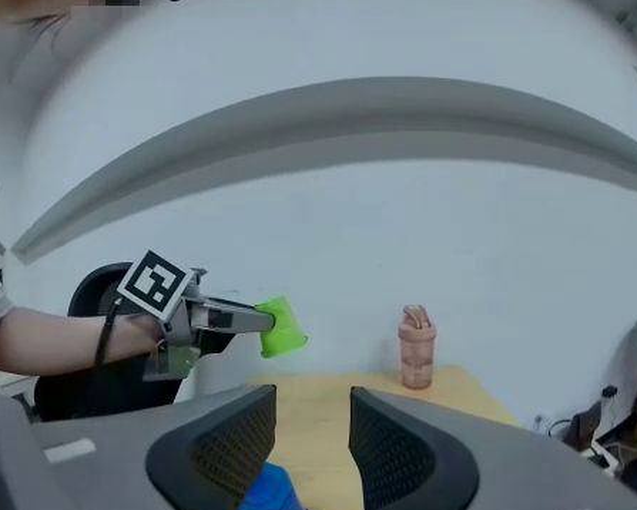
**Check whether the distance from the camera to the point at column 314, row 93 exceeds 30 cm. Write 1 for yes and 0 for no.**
1

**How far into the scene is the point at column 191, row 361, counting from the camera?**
22 cm.

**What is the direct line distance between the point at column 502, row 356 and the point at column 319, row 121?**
91 cm.

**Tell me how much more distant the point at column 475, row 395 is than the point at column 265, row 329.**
7 cm.

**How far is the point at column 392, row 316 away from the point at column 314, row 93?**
63 cm.

